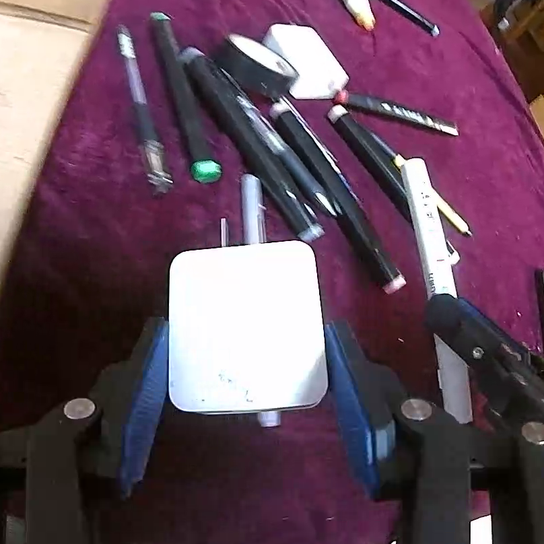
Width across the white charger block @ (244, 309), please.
approx. 4.4 centimetres
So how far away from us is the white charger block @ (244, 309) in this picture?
approx. 11.7 centimetres
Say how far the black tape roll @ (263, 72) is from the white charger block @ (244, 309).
approx. 19.4 centimetres
